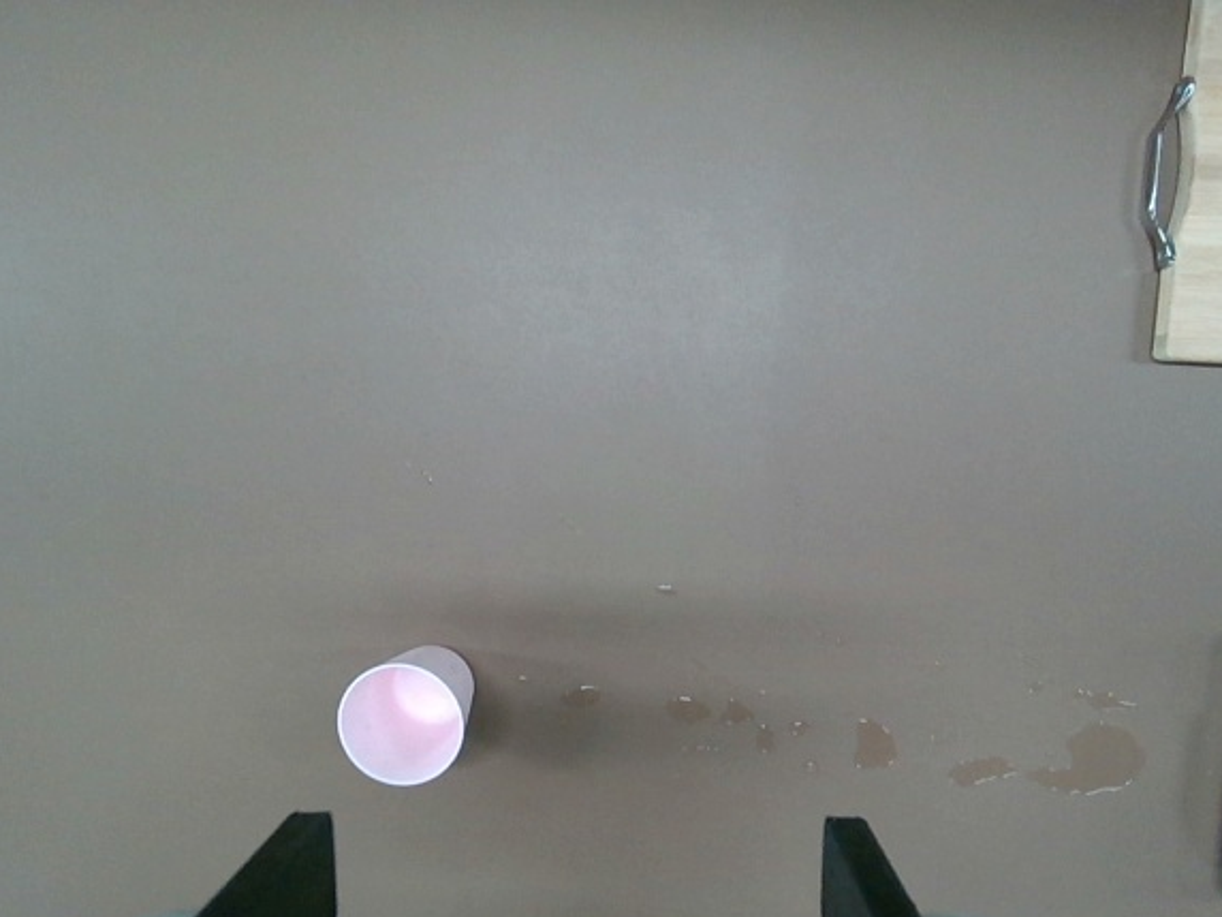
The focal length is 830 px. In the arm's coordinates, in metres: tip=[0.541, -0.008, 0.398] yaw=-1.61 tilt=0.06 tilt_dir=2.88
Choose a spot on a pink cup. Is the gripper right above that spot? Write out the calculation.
Pink cup: at (404, 723)
Going straight down, the gripper lands at: (627, 527)
Error right in the picture ~ -0.153 m
Error up in the picture ~ -0.128 m
Picture right, in the arm's axes = (cos(yaw), sin(yaw)) = (cos(-1.61), sin(-1.61)) = (-0.039, -0.999)
Picture up, in the arm's axes = (-sin(yaw), cos(yaw)) = (0.999, -0.039)
Move = error right * picture right + error up * picture up = -0.153 * (-0.039, -0.999) + (-0.128) * (0.999, -0.039) = (-0.122, 0.158) m
Goal = tip + move = (0.541, -0.008) + (-0.122, 0.158) = (0.419, 0.150) m
Distance to move = sqrt((-0.122)**2 + 0.158**2) = 0.200 m
Lined up (within 0.02 m)? 0.200 >= 0.02, so no
